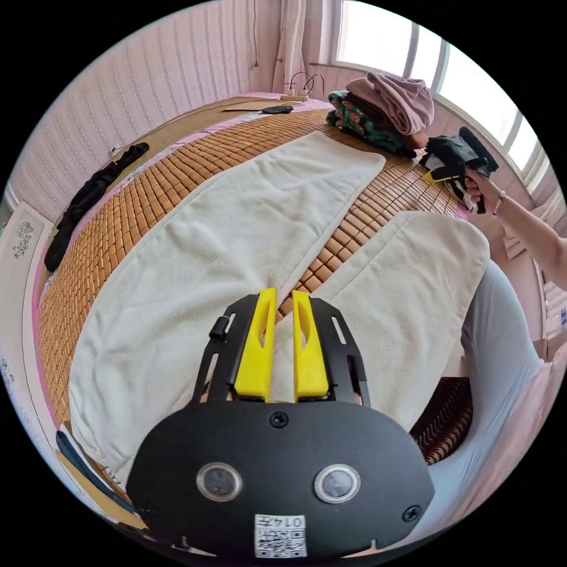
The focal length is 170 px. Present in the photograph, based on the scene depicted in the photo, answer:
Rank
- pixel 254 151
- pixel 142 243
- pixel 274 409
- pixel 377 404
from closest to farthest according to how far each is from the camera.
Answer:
pixel 274 409
pixel 377 404
pixel 142 243
pixel 254 151

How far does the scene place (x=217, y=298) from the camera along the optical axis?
23.3 centimetres

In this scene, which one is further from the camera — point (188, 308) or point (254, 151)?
point (254, 151)

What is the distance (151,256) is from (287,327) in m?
0.301

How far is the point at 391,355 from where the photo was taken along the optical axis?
0.216 m

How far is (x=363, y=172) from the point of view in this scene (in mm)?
351

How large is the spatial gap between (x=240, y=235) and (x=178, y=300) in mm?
155

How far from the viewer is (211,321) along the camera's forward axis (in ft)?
0.732

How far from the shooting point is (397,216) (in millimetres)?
316

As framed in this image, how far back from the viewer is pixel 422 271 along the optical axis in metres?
0.265

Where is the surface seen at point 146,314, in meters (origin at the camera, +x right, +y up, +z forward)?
(-0.244, -0.044, 0.226)

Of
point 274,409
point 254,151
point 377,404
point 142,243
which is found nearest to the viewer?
point 274,409

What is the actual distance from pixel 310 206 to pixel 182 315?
30.0 cm

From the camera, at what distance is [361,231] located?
0.303 meters

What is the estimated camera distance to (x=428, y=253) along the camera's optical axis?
0.281 meters

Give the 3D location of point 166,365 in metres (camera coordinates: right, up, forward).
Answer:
(-0.187, -0.118, 0.202)

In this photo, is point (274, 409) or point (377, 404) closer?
point (274, 409)

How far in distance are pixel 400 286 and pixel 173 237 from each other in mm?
440

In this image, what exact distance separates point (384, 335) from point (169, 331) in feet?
1.102

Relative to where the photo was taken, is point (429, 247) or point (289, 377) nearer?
point (289, 377)

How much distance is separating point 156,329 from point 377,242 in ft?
1.369

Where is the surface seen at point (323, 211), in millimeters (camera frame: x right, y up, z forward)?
(72, 151, 297)

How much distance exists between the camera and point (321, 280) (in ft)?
0.880
